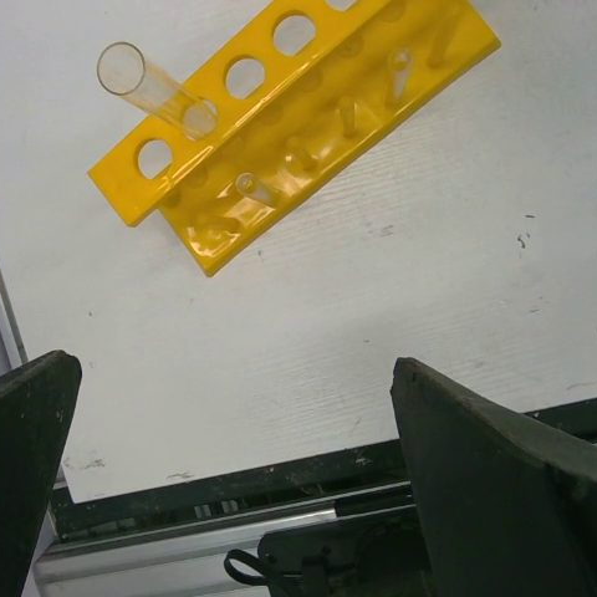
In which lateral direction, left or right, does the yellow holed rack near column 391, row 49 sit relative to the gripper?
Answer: Right
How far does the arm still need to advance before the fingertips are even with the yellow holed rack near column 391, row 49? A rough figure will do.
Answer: Approximately 0.25 metres
